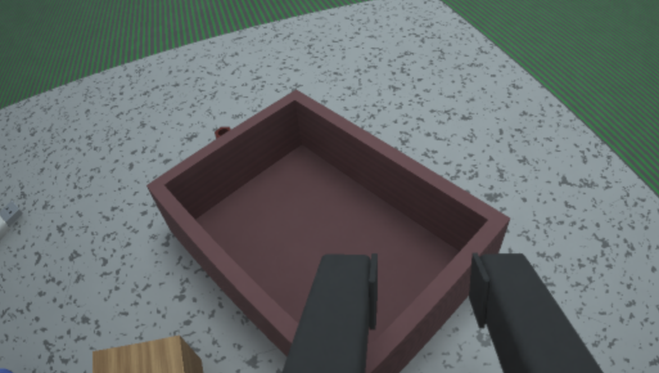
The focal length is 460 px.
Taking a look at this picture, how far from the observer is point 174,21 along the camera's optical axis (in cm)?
192.7

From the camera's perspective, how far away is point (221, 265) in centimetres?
16.4

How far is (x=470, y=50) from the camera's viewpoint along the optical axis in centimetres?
30.4

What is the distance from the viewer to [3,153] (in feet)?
0.898

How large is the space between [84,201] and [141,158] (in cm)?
4.3

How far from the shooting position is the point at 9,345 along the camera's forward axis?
0.584 ft

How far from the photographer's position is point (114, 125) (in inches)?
11.03

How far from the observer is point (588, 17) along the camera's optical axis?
1.726m

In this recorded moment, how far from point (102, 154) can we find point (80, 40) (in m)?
2.088

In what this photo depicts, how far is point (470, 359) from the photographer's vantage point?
0.535ft

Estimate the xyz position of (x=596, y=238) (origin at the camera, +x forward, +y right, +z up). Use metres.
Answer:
(0.191, 0.125, -0.026)

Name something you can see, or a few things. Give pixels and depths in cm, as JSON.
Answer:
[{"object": "tray", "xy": [319, 206], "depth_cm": 21.8}]

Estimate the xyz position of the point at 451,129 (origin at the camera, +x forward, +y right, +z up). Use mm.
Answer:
(251, 68, 32)
